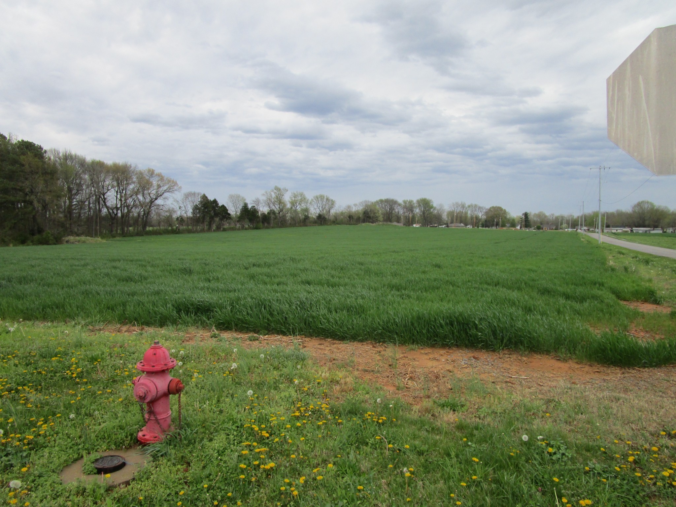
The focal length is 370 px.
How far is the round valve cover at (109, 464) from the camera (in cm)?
276.7
